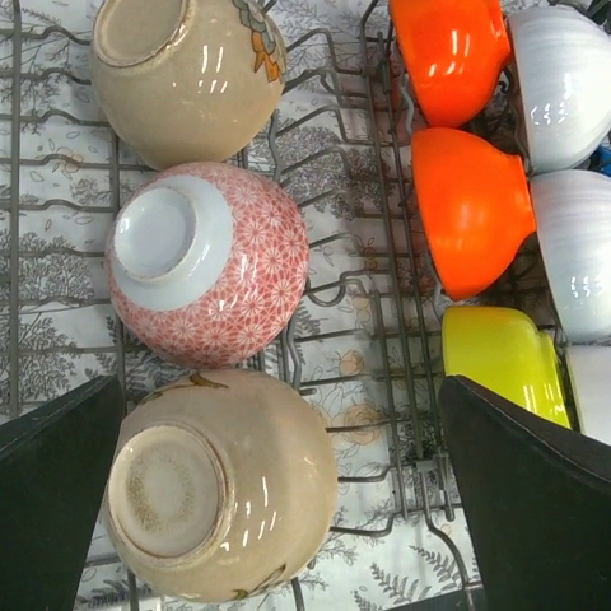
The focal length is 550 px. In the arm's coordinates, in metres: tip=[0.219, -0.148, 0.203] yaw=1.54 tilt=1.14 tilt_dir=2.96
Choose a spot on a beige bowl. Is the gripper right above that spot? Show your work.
Beige bowl: at (219, 503)
Where the gripper would land: (217, 405)
Gap right in the picture ≈ 0.000 m
Gap up in the picture ≈ -0.041 m
Picture right, in the arm's axes = (cos(yaw), sin(yaw)) = (cos(1.54), sin(1.54)) = (0.031, 1.000)
Picture up, in the arm's axes = (-sin(yaw), cos(yaw)) = (-1.000, 0.031)
Move = gap right × picture right + gap up × picture up = 0.000 × (0.031, 1.000) + (-0.041) × (-1.000, 0.031) = (0.041, -0.001) m
Goal = tip + move = (0.219, -0.148) + (0.041, -0.001) = (0.260, -0.149) m
Distance to move = √(0.041² + (-0.001)²) = 0.041 m
Lined up (within 0.02 m)? 0.041 ≥ 0.02, so no
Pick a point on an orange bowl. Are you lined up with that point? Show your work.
Orange bowl: at (470, 181)
Where the gripper would land: (217, 405)
Gap right in the picture ≈ 0.137 m
Gap up in the picture ≈ 0.127 m
Picture right, in the arm's axes = (cos(yaw), sin(yaw)) = (cos(1.54), sin(1.54)) = (0.031, 1.000)
Picture up, in the arm's axes = (-sin(yaw), cos(yaw)) = (-1.000, 0.031)
Move = gap right × picture right + gap up × picture up = 0.137 × (0.031, 1.000) + 0.127 × (-1.000, 0.031) = (-0.123, 0.141) m
Goal = tip + move = (0.219, -0.148) + (-0.123, 0.141) = (0.096, -0.007) m
Distance to move = √((-0.123)² + 0.141²) = 0.187 m
Lined up (within 0.02 m)? 0.187 ≥ 0.02, so no
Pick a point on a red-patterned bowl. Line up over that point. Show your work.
Red-patterned bowl: at (208, 238)
Where the gripper would land: (217, 405)
Gap right in the picture ≈ -0.007 m
Gap up in the picture ≈ 0.077 m
Picture right, in the arm's axes = (cos(yaw), sin(yaw)) = (cos(1.54), sin(1.54)) = (0.031, 1.000)
Picture up, in the arm's axes = (-sin(yaw), cos(yaw)) = (-1.000, 0.031)
Move = gap right × picture right + gap up × picture up = -0.007 × (0.031, 1.000) + 0.077 × (-1.000, 0.031) = (-0.077, -0.005) m
Goal = tip + move = (0.219, -0.148) + (-0.077, -0.005) = (0.142, -0.153) m
Distance to move = √((-0.077)² + (-0.005)²) = 0.077 m
Lined up already (within 0.02 m)? 0.077 ≥ 0.02, so no
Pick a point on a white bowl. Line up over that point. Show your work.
White bowl: at (597, 222)
Where the gripper would land: (217, 405)
Gap right in the picture ≈ 0.223 m
Gap up in the picture ≈ 0.113 m
Picture right, in the arm's axes = (cos(yaw), sin(yaw)) = (cos(1.54), sin(1.54)) = (0.031, 1.000)
Picture up, in the arm's axes = (-sin(yaw), cos(yaw)) = (-1.000, 0.031)
Move = gap right × picture right + gap up × picture up = 0.223 × (0.031, 1.000) + 0.113 × (-1.000, 0.031) = (-0.106, 0.227) m
Goal = tip + move = (0.219, -0.148) + (-0.106, 0.227) = (0.113, 0.079) m
Distance to move = √((-0.106)² + 0.227²) = 0.251 m
Lined up already (within 0.02 m)? 0.251 ≥ 0.02, so no
